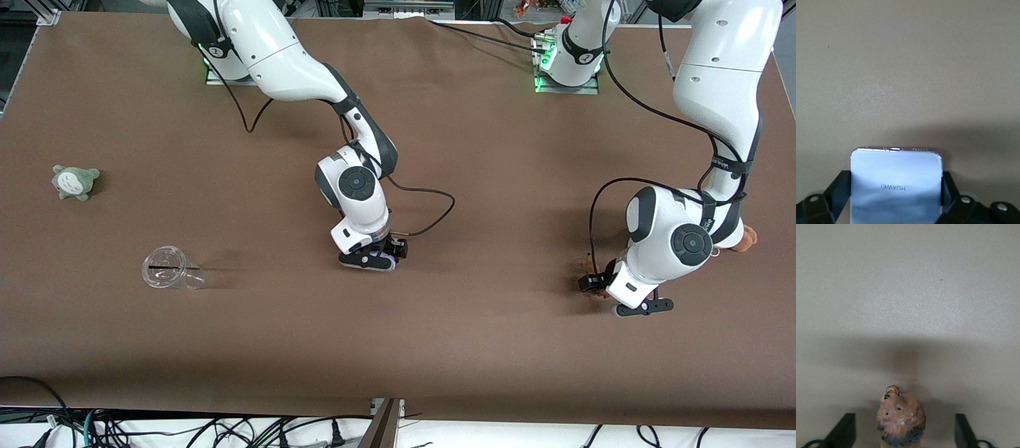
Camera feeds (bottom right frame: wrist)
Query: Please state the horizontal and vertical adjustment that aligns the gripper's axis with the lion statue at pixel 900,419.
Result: Left by 0.000 m, then up by 0.019 m.
